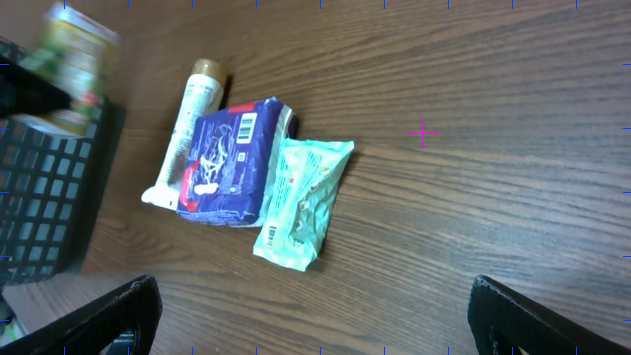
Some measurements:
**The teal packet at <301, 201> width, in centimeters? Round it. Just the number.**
6

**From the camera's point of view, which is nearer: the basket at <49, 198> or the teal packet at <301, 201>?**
teal packet

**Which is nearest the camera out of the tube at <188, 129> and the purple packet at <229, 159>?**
purple packet

